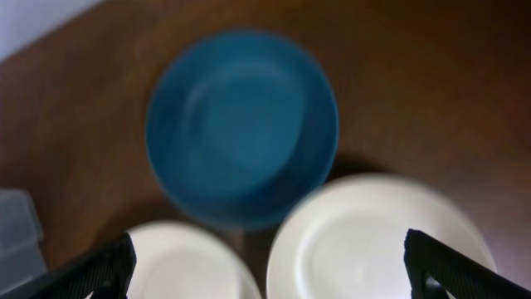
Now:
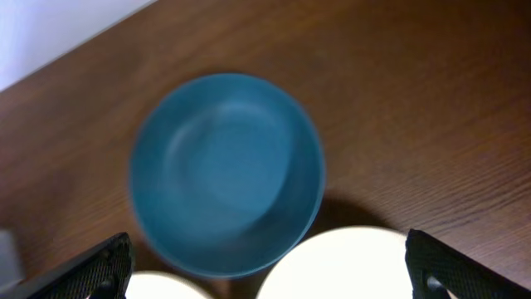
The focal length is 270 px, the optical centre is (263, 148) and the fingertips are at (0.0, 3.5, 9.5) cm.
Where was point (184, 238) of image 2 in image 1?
[200, 193]
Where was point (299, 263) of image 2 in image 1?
[310, 218]
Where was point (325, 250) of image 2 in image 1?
[336, 207]
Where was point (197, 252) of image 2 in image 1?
[213, 206]
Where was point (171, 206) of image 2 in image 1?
[187, 164]
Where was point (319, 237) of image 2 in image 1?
[331, 194]
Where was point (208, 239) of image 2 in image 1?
[223, 195]
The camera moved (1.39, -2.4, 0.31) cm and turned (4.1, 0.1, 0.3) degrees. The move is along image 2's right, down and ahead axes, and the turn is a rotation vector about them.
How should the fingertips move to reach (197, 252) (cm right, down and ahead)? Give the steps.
In image 1: (213, 206)
Lens distortion: small
Without the rotation = (213, 206) rotated by (-4.1, -0.1, -0.3) degrees = (212, 227)
Disparity in y = 227 - 252 = -25 px
Pixels from centre = 227 - 148 = 79 px
Depth = (focal length × move down - pixels from centre × move ahead) / disparity = (270 × (-2.4) - 79 × 0.31) / (-25) = (-648 - 24.49) / (-25) = -672.49 / (-25) = 26.9 cm
Right of the camera = (x - centre x) × depth / focal length = (197 - 263) × 26.9 / 270 = -6.6 cm
Down from the camera = (y - centre y) × depth / focal length = (252 - 148) × 26.9 / 270 = 10.4 cm
Offset = (right, down, depth) - fingertips = (-6.6, 10.4, 26.9) - (0.0, 3.5, 9.5) = (-6.6, 6.9, 17.4) cm
If I closed now, would that point be between the fingertips? no
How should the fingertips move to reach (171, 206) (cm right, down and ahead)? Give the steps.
In image 1: (187, 164)
Lens distortion: small
Without the rotation = (187, 164) rotated by (-4.1, -0.1, -0.3) degrees = (186, 184)
Disparity in y = 184 - 206 = -22 px
Pixels from centre = 184 - 148 = 36 px
Depth = (focal length × move down - pixels from centre × move ahead) / disparity = (270 × (-2.4) - 36 × 0.31) / (-22) = (-648 - 11.16) / (-22) = -659.16 / (-22) = 30.0 cm
Right of the camera = (x - centre x) × depth / focal length = (171 - 263) × 30.0 / 270 = -10.2 cm
Down from the camera = (y - centre y) × depth / focal length = (206 - 148) × 30.0 / 270 = 6.4 cm
Offset = (right, down, depth) - fingertips = (-10.2, 6.4, 30.0) - (0.0, 3.5, 9.5) = (-10.2, 2.9, 20.5) cm
If I closed now, would that point be between the fingertips? no
